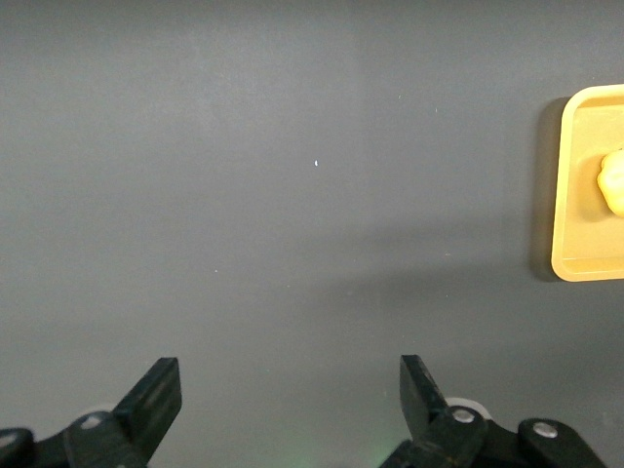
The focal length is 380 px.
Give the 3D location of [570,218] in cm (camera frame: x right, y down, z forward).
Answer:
(37.0, -2.8, 54.2)

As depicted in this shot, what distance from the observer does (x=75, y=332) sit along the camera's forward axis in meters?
0.60

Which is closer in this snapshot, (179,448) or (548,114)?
(548,114)

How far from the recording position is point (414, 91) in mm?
506

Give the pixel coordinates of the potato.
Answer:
[614, 180]

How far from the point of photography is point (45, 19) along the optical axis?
19.30 inches

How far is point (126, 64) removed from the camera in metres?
0.50

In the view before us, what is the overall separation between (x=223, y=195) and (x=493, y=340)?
47.1cm

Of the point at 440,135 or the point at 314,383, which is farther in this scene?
the point at 314,383

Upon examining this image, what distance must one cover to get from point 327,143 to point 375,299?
0.24m

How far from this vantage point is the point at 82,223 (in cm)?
55.4

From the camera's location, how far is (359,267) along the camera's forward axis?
0.56 m

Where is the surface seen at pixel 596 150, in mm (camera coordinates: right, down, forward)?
(390, -121, 519)

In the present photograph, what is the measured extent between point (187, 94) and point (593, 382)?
76.3cm

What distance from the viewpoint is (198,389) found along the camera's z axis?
0.62 meters

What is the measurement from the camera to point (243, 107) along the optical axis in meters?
0.51

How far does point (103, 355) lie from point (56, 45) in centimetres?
45.8

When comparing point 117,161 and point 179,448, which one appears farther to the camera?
point 179,448
